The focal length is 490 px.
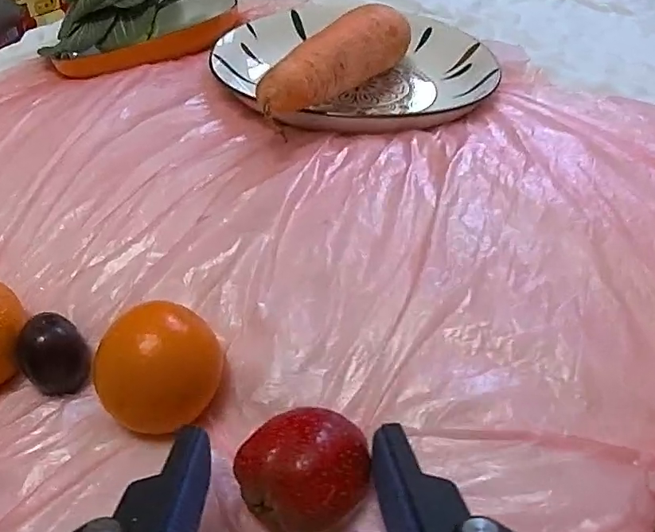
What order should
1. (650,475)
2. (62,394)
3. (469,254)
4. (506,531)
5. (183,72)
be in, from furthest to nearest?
(183,72) → (469,254) → (62,394) → (650,475) → (506,531)

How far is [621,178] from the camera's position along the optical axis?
0.704 ft

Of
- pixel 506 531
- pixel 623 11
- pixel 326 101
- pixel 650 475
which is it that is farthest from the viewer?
pixel 623 11

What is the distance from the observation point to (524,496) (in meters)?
0.118

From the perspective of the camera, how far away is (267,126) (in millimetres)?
252

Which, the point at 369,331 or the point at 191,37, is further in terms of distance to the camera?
the point at 191,37

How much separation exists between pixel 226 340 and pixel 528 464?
10.1 cm

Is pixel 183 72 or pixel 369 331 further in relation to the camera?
pixel 183 72

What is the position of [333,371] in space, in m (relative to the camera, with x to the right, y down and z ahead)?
(0.002, 0.032, 0.146)

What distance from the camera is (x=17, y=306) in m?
0.156

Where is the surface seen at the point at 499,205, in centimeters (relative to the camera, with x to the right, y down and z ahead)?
(7.4, -2.7, 20.0)

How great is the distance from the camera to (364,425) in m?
0.133

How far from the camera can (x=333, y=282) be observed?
17.1 centimetres

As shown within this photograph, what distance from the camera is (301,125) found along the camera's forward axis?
24.7 cm

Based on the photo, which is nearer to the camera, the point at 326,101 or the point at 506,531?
the point at 506,531

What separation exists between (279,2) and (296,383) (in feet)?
1.206

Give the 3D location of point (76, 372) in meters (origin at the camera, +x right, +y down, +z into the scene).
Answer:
(-0.086, 0.036, 0.150)

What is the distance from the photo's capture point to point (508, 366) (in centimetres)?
14.6

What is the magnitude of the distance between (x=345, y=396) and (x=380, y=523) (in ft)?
0.129

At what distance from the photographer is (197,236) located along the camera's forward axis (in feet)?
0.627

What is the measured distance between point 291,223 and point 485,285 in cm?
7.9

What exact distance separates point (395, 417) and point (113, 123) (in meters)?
0.220

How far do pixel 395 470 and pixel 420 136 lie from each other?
185 mm
